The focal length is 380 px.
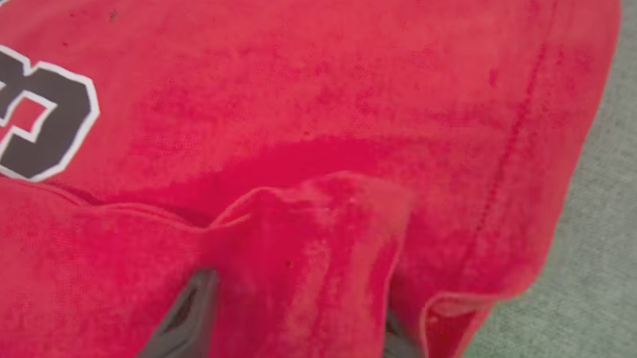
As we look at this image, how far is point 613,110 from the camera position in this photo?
0.124 m

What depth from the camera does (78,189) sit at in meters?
0.116

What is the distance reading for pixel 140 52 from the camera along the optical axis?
13.7cm

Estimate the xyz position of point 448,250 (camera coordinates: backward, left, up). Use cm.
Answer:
(-10.3, -3.4, -1.9)

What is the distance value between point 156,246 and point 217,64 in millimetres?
66

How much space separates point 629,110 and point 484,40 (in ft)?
0.154

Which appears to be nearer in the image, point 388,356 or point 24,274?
point 388,356

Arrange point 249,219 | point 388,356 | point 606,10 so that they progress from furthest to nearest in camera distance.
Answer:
point 606,10 > point 249,219 > point 388,356

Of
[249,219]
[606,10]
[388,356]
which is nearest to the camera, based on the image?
[388,356]

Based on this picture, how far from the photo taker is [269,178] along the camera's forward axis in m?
0.113

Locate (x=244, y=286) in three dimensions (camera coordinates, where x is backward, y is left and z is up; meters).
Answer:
(-0.097, 0.019, -0.028)

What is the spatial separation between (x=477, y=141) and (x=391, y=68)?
0.035 metres

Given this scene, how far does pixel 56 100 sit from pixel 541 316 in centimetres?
16.7

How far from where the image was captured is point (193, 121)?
124 millimetres

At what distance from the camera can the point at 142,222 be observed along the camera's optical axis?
0.106m

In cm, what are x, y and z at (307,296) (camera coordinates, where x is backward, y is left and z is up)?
(-8.5, 0.2, -2.7)

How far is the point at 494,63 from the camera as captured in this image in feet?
0.419

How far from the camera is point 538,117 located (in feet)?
0.387

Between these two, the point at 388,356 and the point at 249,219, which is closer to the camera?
the point at 388,356

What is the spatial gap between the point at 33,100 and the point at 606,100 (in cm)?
19.1

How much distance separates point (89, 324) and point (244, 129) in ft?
0.244

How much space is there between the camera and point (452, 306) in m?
0.098
